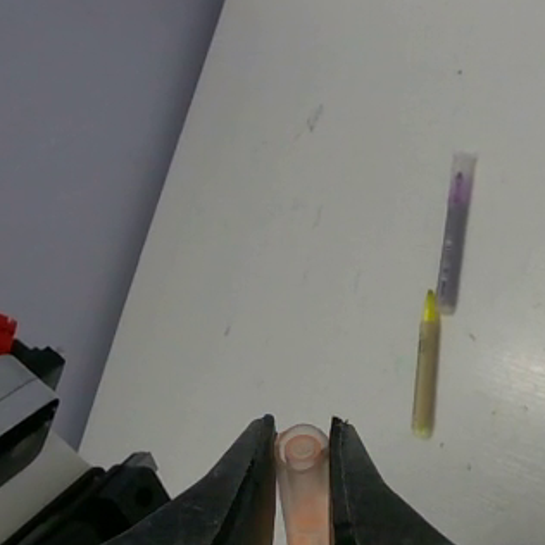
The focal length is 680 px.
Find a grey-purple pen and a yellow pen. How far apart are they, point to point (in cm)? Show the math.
Grey-purple pen: at (461, 187), depth ≈ 49.5 cm
Yellow pen: at (430, 319), depth ≈ 48.4 cm
Difference across the image ≈ 10.1 cm
Depth difference = 49.5 - 48.4 = 1.1 cm
Total distance = sqrt(difference across the image^2 + depth difference^2) = sqrt(10.1^2 + 1.1^2) = 10.2 cm
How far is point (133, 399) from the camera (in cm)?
75.4
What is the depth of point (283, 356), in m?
0.591
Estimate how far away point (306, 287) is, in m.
0.591
